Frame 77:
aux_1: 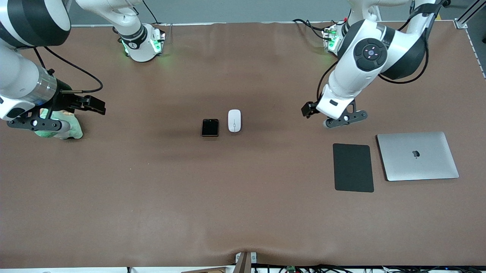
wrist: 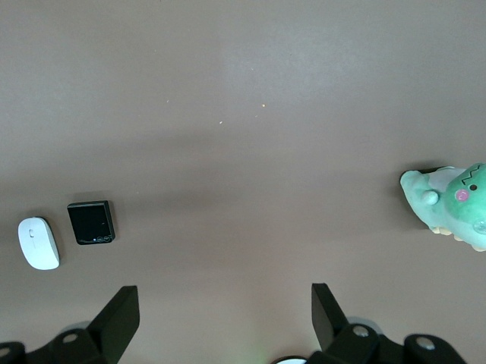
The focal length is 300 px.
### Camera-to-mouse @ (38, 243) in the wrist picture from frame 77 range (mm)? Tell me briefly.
That's 551 mm.

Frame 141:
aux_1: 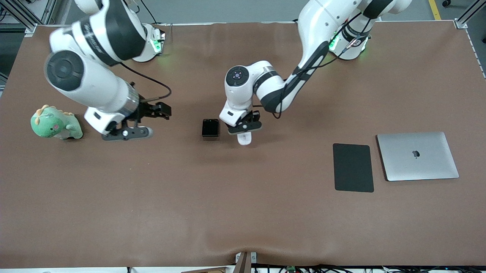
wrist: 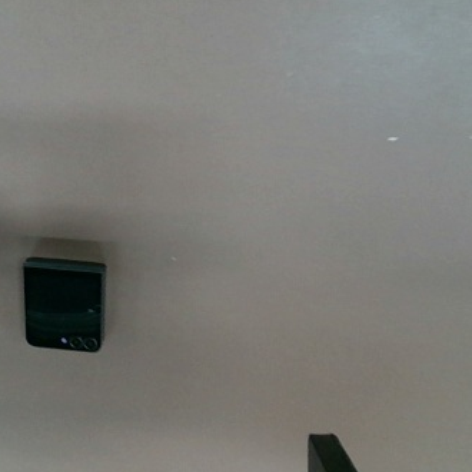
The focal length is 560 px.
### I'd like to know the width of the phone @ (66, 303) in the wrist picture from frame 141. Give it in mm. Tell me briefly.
I'd estimate 70 mm.

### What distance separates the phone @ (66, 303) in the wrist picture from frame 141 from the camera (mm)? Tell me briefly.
Around 488 mm.

